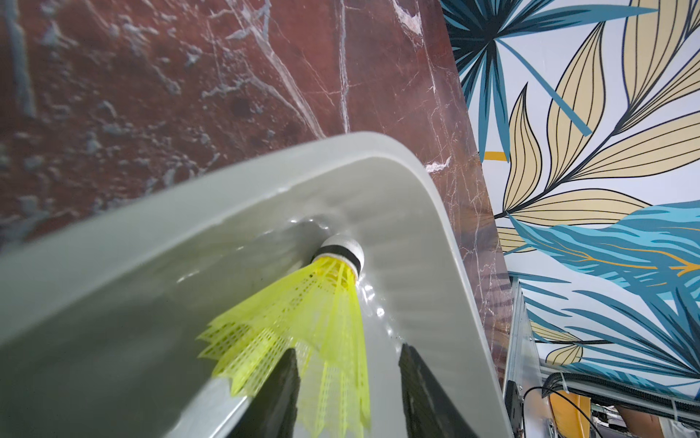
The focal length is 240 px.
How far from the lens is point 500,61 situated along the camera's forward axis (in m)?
0.384

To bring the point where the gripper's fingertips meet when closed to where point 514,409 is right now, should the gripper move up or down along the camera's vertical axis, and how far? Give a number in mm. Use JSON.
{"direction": "down", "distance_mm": 244}

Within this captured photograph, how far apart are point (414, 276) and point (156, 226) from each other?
138 millimetres

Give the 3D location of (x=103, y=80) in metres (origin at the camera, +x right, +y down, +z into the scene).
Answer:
(-0.083, -0.044, 0.083)

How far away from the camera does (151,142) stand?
0.091m

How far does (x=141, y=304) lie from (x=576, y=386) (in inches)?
34.65

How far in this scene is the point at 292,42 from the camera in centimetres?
14.4

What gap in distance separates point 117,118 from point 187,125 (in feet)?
0.069

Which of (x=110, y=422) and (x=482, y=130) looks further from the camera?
(x=482, y=130)

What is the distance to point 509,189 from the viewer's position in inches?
18.69

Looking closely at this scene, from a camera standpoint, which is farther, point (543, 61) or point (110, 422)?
point (543, 61)

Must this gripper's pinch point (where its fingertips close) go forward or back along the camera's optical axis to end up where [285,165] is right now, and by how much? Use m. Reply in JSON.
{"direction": "back", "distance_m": 0.036}

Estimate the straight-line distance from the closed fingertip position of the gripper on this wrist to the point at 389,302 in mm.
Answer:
84

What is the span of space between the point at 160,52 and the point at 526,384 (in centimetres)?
71.2

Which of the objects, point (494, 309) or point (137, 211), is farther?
point (494, 309)

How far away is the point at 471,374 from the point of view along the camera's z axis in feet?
0.562

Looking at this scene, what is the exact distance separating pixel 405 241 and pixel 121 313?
0.406 ft

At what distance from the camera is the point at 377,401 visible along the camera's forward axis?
0.542ft

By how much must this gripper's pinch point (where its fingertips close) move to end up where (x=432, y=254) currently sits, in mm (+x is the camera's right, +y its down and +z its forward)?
(47, -31, 42)

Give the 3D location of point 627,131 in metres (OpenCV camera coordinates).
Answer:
(0.395, -0.114, 0.346)

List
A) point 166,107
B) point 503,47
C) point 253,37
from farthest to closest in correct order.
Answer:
point 503,47 > point 253,37 > point 166,107

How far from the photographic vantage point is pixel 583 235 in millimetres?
444

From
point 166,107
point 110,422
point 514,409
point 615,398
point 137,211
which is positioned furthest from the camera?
point 615,398

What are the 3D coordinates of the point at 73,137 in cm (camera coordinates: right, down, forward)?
(-8.7, -2.4, 7.7)

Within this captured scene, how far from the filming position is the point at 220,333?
96mm

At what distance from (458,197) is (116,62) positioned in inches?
13.08

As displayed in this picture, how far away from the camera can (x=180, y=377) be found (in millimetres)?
88
